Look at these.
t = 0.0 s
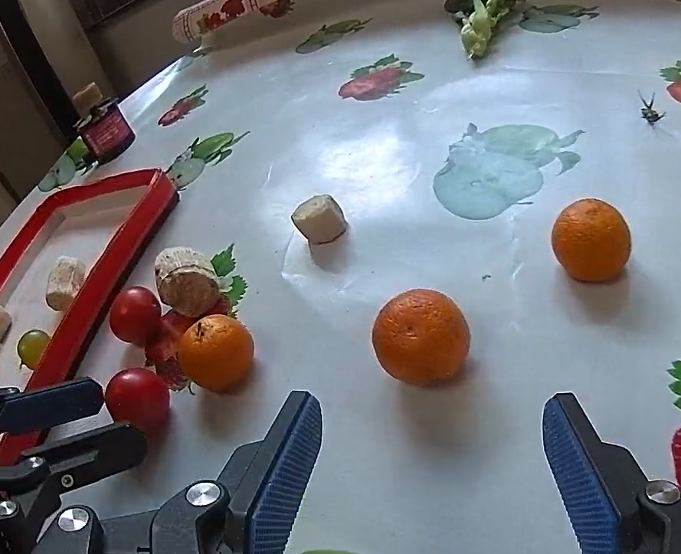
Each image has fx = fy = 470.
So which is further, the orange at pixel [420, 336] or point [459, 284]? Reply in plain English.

As for the orange at pixel [420, 336] and point [459, 284], the farther away is point [459, 284].

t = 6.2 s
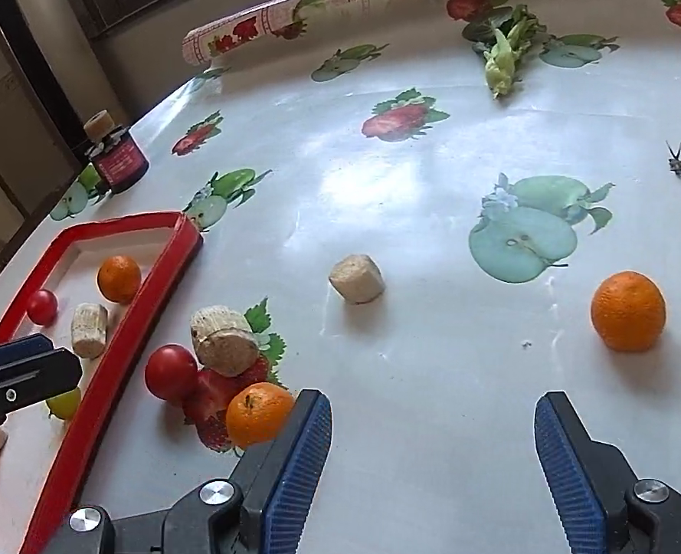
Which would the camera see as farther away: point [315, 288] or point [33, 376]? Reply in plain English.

Of the two, point [315, 288] and point [33, 376], the farther is point [315, 288].

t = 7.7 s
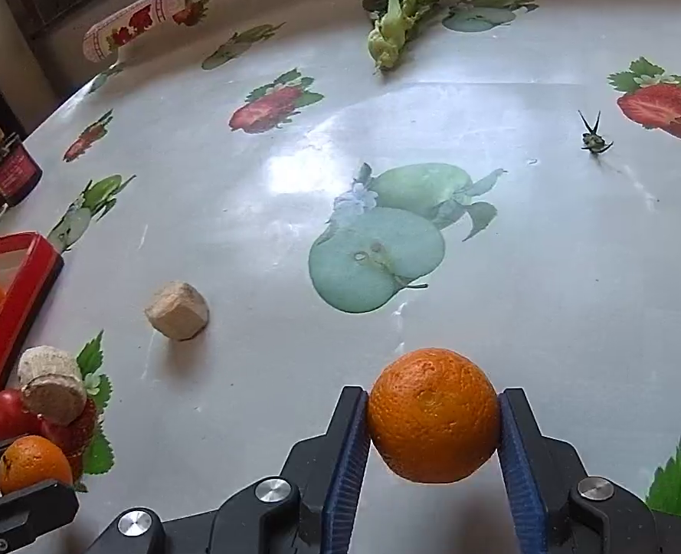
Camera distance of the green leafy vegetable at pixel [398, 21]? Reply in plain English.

The green leafy vegetable at pixel [398, 21] sits 30.7 cm from the camera.

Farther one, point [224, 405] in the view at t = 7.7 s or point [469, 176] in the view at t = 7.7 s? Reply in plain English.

Between point [224, 405] in the view at t = 7.7 s and point [469, 176] in the view at t = 7.7 s, the object deeper in the scene is point [469, 176] in the view at t = 7.7 s.

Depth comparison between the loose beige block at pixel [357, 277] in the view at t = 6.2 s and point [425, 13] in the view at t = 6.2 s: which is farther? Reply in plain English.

Of the loose beige block at pixel [357, 277] in the view at t = 6.2 s and point [425, 13] in the view at t = 6.2 s, the one with the larger depth is point [425, 13] in the view at t = 6.2 s.

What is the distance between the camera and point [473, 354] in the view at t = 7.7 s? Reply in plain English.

The distance from the camera to point [473, 354] in the view at t = 7.7 s comes out to 15.8 cm.

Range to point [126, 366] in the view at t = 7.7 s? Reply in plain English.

The depth at point [126, 366] in the view at t = 7.7 s is 21.4 cm.

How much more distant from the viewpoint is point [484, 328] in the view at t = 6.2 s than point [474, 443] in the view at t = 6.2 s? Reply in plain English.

Depth-wise, point [484, 328] in the view at t = 6.2 s exceeds point [474, 443] in the view at t = 6.2 s by 3.6 cm.

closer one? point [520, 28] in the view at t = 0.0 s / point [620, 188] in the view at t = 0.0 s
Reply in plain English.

For point [520, 28] in the view at t = 0.0 s versus point [620, 188] in the view at t = 0.0 s, closer to the camera is point [620, 188] in the view at t = 0.0 s.

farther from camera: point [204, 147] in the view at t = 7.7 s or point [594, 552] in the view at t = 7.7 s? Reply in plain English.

Ranking point [204, 147] in the view at t = 7.7 s and point [594, 552] in the view at t = 7.7 s by depth, the farther comes out as point [204, 147] in the view at t = 7.7 s.

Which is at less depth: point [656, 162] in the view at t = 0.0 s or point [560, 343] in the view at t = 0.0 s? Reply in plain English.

Comparing how far point [656, 162] in the view at t = 0.0 s and point [560, 343] in the view at t = 0.0 s are from the camera, the nearer is point [560, 343] in the view at t = 0.0 s.

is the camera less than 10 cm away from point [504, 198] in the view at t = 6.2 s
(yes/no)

no

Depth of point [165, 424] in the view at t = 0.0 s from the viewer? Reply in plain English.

The depth of point [165, 424] in the view at t = 0.0 s is 21.5 cm.

